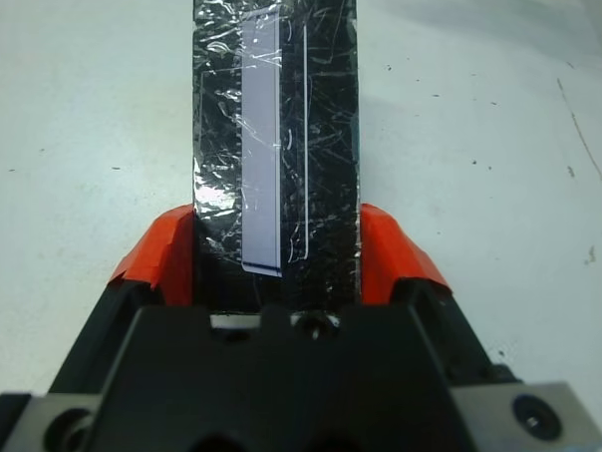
> Give me the difference in range between the point at (571, 146) and the pale strip at (259, 140), the first being farther.
Roughly 0.084 m farther from the camera.
> Does the point at (311, 115) lie beyond 0.05 m of the camera? (yes/no)
yes
> The point at (493, 246) from the pale strip at (259, 140), distance?
roughly 0.126 m
